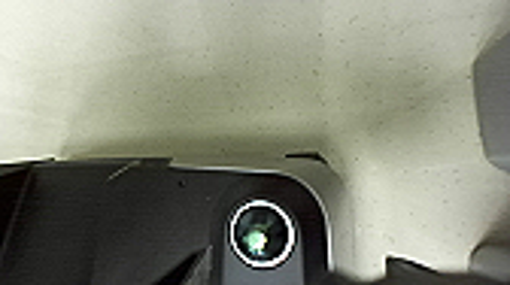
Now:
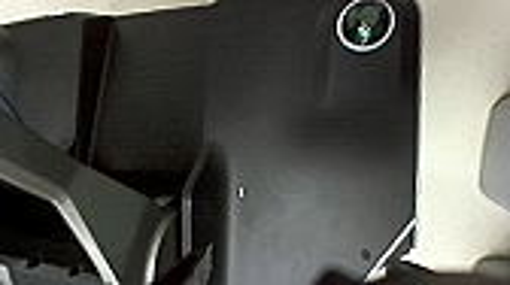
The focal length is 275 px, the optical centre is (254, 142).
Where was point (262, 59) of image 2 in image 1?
[146, 261]
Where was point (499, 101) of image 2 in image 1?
[476, 253]
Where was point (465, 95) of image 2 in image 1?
[436, 243]
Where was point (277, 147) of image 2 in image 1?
out of view
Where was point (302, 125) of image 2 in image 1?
out of view
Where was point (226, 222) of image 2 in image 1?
out of view
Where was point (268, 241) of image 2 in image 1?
out of view
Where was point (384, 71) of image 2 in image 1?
out of view
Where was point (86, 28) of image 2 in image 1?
out of view
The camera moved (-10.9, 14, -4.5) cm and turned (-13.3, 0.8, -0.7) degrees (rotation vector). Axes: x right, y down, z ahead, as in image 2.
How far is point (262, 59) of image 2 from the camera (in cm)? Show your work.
In image 1: (146, 261)
Lens distortion: small
Without the rotation = (146, 261) rotated by (13.3, -0.8, 0.7) degrees = (148, 190)
Parallax in y = 190 - 59 = 131 px
Pixels from centre = 190 - 142 = 48 px
Depth = (focal length * move down - pixels from centre * move ahead) / parallax = (275 * 14 - 48 * (-4.5)) / 131 = (3850 - (-216)) / 131 = 4066 / 131 = 31.0 cm
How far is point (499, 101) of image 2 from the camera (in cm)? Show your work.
In image 1: (476, 253)
Lens distortion: small
Without the rotation = (476, 253) rotated by (13.3, -0.8, 0.7) degrees = (455, 186)
Parallax in y = 186 - 101 = 85 px
Pixels from centre = 186 - 142 = 44 px
Depth = (focal length * move down - pixels from centre * move ahead) / parallax = (275 * 14 - 44 * (-4.5)) / 85 = (3850 - (-198)) / 85 = 4048 / 85 = 47.6 cm
